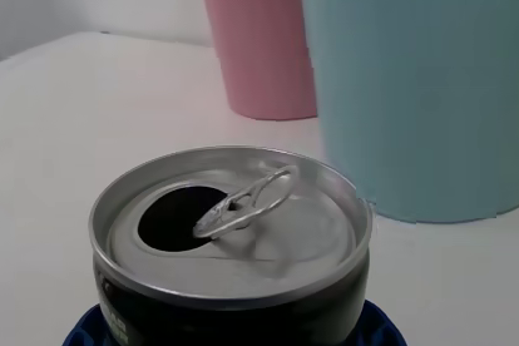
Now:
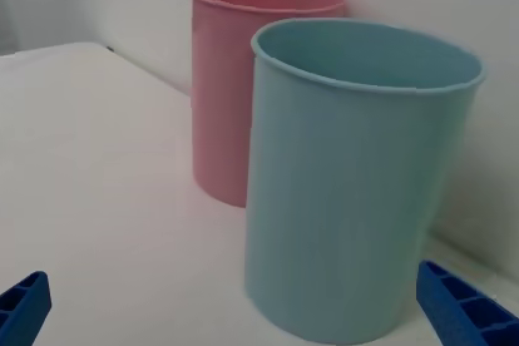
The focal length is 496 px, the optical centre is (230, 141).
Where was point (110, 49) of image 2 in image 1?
[105, 32]
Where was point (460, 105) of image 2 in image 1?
out of view
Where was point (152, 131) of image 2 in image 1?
[171, 84]
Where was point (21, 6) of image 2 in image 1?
[3, 28]
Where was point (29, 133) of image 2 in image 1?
[38, 121]
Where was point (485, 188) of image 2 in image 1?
out of view
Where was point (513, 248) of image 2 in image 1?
out of view
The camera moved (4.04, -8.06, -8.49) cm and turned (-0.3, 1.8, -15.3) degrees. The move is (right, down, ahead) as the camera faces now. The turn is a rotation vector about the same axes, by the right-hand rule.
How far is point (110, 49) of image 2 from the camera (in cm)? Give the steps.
In image 1: (105, 32)
Lens distortion: small
With the camera's turn undone = (105, 32) rotated by (0.3, -1.8, 15.3) degrees = (122, -3)
Shift in y = -3 - 49 = -52 px
Pixels from centre = -3 - 141 = -144 px
Depth = (focal length × move down - pixels from centre × move ahead) / shift = (496 × (-8.06) - (-144) × (-8.49)) / (-52) = (-3997.76 - 1222.56) / (-52) = -5220.32 / (-52) = 100.4 cm
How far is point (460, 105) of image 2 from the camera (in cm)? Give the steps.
In image 1: out of view, so can't triangulate
Depth ≈ 30.0 cm
